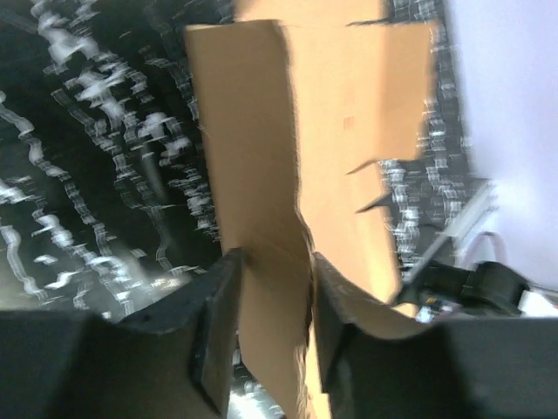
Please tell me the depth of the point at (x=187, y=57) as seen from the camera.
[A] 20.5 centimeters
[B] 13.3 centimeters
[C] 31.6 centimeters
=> C
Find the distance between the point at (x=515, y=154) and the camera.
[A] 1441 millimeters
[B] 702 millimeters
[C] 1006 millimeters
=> B
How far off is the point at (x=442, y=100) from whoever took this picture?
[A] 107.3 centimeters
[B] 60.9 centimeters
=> B
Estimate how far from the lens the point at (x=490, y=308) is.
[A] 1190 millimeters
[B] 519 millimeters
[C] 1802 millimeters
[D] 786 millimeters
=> B
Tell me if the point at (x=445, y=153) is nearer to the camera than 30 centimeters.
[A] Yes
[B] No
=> B
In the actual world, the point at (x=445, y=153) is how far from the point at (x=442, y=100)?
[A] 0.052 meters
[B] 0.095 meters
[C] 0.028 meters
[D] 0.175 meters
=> B
